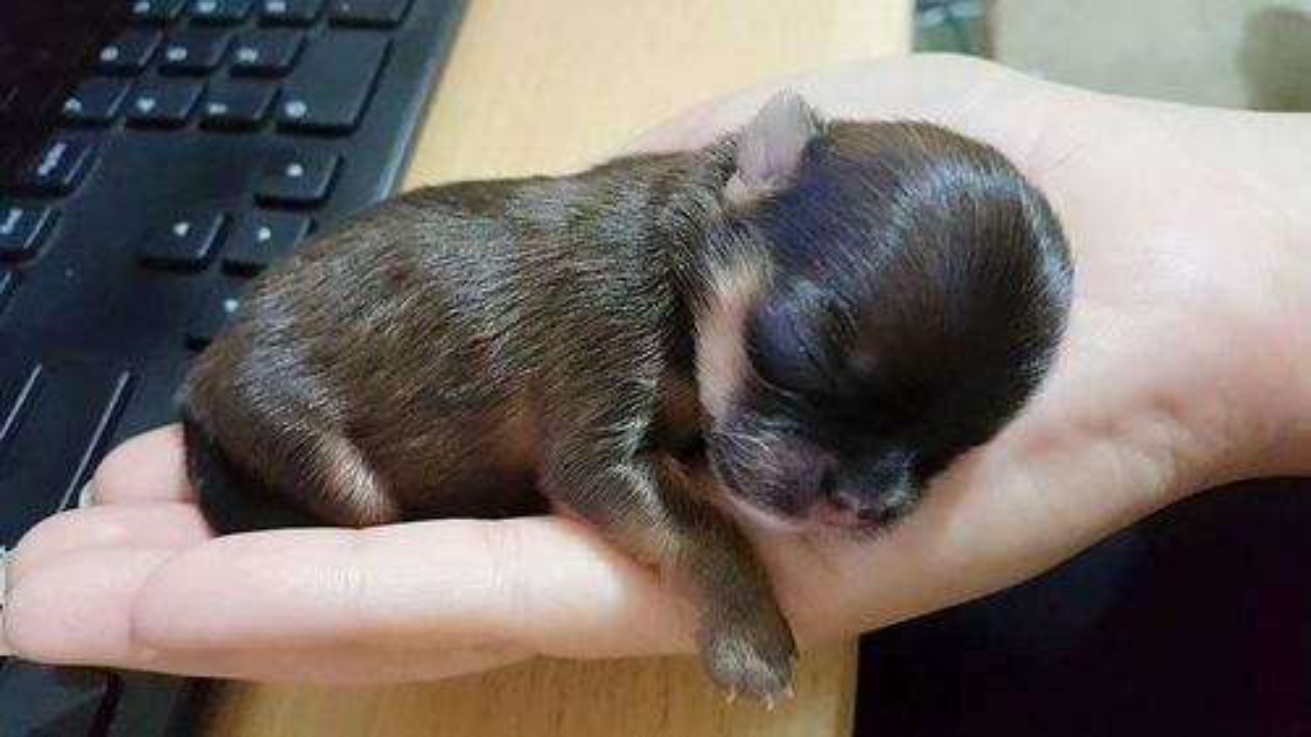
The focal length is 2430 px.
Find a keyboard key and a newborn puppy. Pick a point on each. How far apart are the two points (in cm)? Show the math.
Keyboard key: at (331, 82), depth ≈ 44.0 cm
Newborn puppy: at (643, 355), depth ≈ 37.4 cm
Difference across the image ≈ 7.5 cm
Depth difference = 44.0 − 37.4 = 6.6 cm
Straight-line distance = √(difference across the image² + depth difference²) = √(7.5² + 6.6²) = 10.0 cm
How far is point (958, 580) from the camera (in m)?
0.36
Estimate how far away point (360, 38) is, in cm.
45.2
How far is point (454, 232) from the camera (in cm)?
38.5
